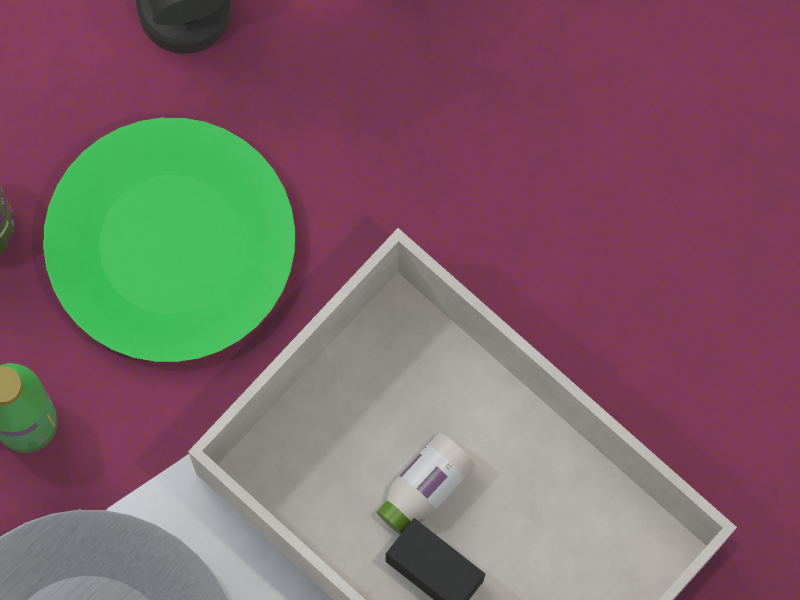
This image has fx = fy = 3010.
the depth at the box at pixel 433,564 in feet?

8.4

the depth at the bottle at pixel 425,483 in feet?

8.5

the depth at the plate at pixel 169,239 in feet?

8.8

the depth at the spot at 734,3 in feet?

9.0

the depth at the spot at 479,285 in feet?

8.8

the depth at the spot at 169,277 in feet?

8.7

